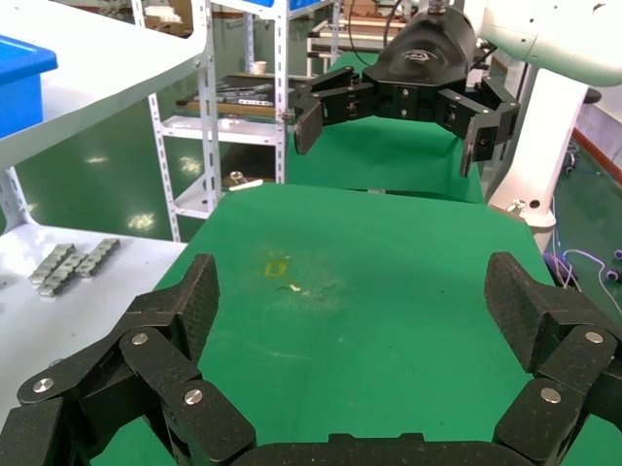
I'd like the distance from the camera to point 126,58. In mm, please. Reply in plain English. Point 126,58 appears at a camera distance of 594 millimetres.
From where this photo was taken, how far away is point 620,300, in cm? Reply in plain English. From the lens, point 620,300 is about 182.3 centimetres away.
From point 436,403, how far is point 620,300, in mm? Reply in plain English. The Euclidean distance from point 436,403 to point 620,300 measures 1846 millimetres.
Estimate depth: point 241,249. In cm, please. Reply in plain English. The range from the camera to point 241,249 is 67.2 centimetres.
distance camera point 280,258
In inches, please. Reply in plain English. Point 280,258 sits 25.9 inches from the camera.
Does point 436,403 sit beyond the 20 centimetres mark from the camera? Yes
